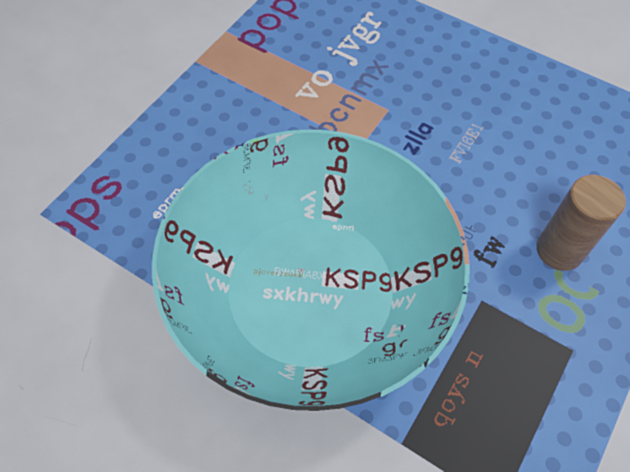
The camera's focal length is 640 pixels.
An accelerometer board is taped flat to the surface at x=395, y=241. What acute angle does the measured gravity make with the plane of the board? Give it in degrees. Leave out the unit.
42
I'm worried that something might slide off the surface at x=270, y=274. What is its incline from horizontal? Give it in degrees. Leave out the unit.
0
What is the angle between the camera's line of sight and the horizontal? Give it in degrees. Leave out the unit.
60
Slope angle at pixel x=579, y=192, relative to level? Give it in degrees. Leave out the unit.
0
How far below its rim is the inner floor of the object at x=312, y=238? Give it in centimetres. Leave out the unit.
4.5
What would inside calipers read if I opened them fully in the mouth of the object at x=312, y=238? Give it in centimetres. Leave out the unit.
16.8
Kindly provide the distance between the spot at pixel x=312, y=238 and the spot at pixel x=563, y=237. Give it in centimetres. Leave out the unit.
15.1
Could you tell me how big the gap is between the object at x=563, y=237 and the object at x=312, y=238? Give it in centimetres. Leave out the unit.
6.2
